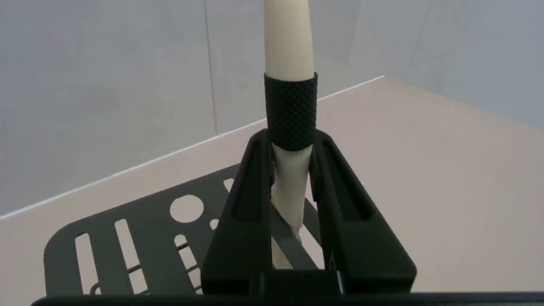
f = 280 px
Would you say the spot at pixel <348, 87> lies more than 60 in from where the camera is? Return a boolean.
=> false
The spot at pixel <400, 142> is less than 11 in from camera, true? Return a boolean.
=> false
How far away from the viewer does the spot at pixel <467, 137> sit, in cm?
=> approx. 54.2 cm
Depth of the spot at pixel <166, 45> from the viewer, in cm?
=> approx. 35.8 cm
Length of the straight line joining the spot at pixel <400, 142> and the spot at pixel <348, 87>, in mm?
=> approx. 202 mm
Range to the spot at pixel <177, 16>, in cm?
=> approx. 34.7 cm
